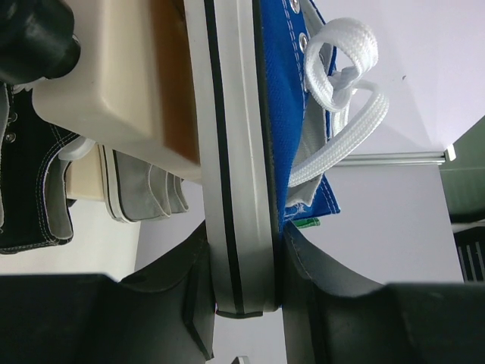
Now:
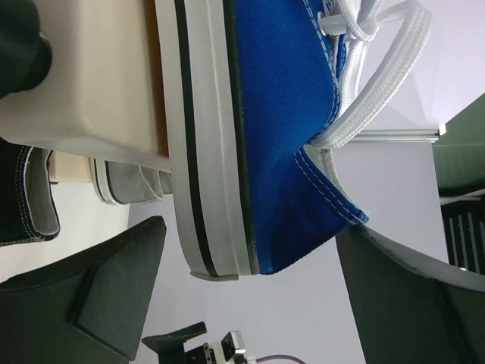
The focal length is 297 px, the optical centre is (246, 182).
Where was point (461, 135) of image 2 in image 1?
[470, 158]
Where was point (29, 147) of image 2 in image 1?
[49, 157]
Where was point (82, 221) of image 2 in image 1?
[93, 244]
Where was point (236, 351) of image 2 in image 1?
out of view
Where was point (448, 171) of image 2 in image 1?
[460, 195]
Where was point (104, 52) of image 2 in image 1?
[121, 50]
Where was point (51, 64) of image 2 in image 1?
[80, 56]
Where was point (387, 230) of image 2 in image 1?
[398, 254]
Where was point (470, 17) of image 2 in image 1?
[462, 43]
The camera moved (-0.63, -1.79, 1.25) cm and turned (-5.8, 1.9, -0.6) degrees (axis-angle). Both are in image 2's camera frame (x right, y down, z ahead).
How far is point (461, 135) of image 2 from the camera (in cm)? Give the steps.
Same point in image 1: (470, 158)
Lens distortion: small
Without the rotation = (470, 158) rotated by (5.8, -1.9, 0.6) degrees = (458, 131)
Shift in y = 131 - 135 = -4 px, too small to triangulate
Estimated depth ≈ 140.6 cm
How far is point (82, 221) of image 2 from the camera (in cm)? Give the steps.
Same point in image 1: (93, 244)
Lens distortion: small
Without the rotation = (93, 244) rotated by (5.8, -1.9, 0.6) degrees = (82, 212)
Shift in y = 212 - 221 = -9 px, too small to triangulate
Estimated depth ≈ 69.5 cm
